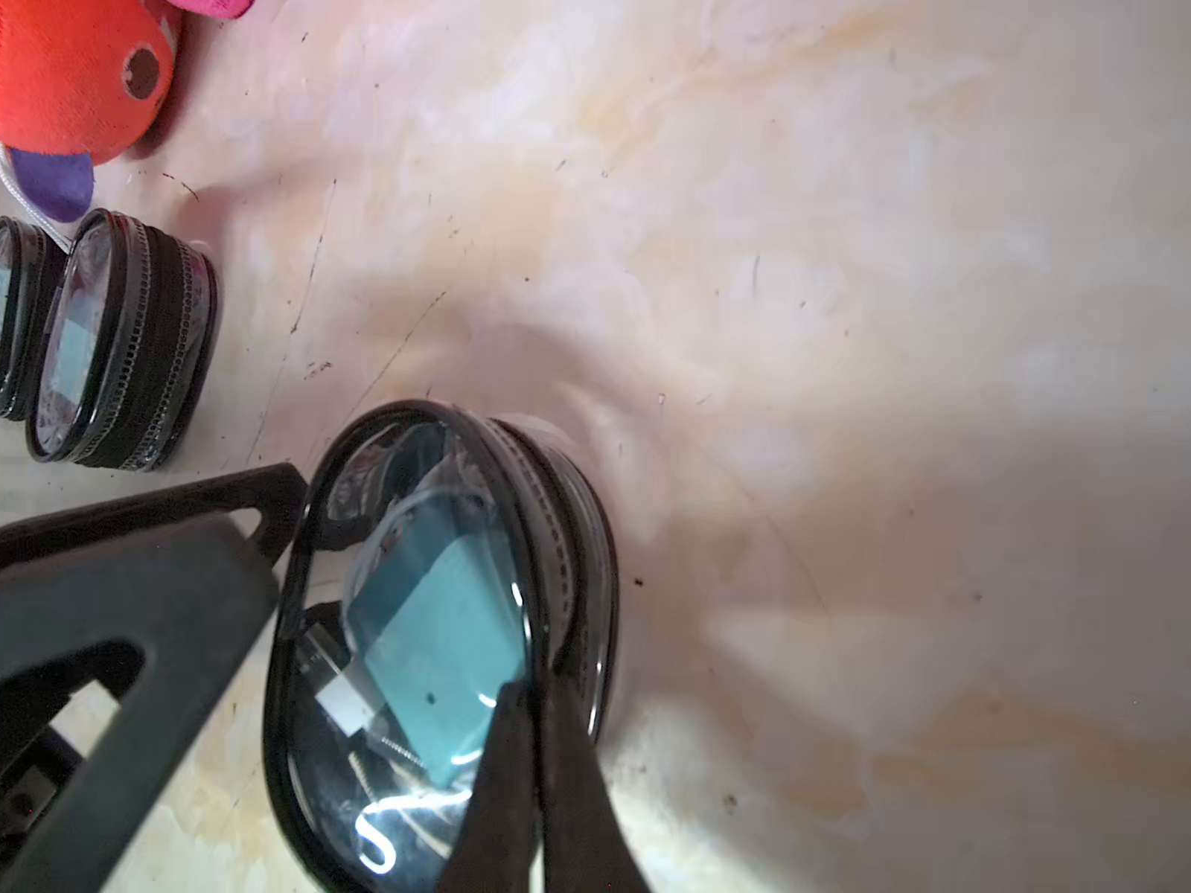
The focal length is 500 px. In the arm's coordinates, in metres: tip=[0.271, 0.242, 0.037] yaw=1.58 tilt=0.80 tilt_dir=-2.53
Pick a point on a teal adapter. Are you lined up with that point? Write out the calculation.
Teal adapter: at (441, 643)
Spot straight below the gripper: (581, 694)
Offset right in the picture ≈ -0.024 m
Offset up in the picture ≈ 0.011 m
Picture right, in the arm's axes = (cos(yaw), sin(yaw)) = (cos(1.58), sin(1.58)) = (-0.009, 1.000)
Picture up, in the arm's axes = (-sin(yaw), cos(yaw)) = (-1.000, -0.009)
Move = offset right · picture right + offset up · picture up = -0.024 · (-0.009, 1.000) + 0.011 · (-1.000, -0.009) = (-0.011, -0.024) m
Goal = tip + move = (0.271, 0.242) + (-0.011, -0.024) = (0.260, 0.218) m
Distance to move = √((-0.011)² + (-0.024)²) = 0.026 m
Lined up (within 0.02 m)? 0.026 ≥ 0.02, so no
